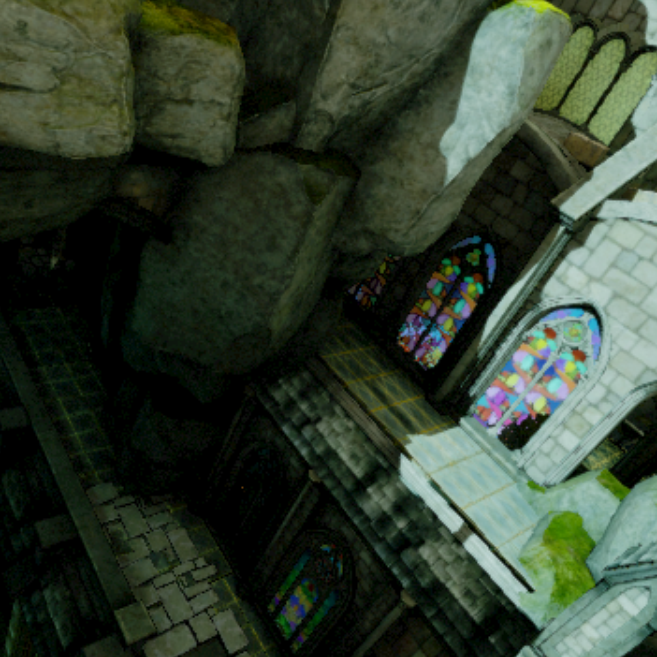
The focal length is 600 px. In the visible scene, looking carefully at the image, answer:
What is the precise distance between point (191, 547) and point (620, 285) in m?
14.3

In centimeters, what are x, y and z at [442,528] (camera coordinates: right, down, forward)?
(252, 466, 1470)

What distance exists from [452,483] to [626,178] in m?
8.00

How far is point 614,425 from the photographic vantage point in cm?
1504

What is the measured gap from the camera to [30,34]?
26.2 feet

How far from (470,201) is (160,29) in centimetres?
971

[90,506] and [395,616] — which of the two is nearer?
[395,616]

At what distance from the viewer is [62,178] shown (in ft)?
33.7

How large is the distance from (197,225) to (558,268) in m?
8.66

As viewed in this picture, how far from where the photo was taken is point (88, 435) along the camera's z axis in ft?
68.3

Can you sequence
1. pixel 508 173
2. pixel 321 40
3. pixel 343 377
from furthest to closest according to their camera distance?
pixel 343 377 → pixel 508 173 → pixel 321 40

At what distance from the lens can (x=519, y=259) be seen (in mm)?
15903

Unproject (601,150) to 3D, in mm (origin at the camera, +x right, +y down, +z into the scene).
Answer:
(6262, -4213, 15162)

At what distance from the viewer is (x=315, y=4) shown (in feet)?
36.0

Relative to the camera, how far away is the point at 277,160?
39.4 ft

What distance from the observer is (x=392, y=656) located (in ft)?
49.4

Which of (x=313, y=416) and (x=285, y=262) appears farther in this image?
(x=313, y=416)

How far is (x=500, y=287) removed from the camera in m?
16.3

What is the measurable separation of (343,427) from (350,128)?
7866mm

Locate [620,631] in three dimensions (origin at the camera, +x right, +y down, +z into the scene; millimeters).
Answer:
(4518, 4812, 10520)

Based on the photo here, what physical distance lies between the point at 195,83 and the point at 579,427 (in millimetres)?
11761

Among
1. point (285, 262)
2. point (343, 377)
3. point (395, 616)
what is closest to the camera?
point (285, 262)

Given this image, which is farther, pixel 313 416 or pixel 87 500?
pixel 87 500
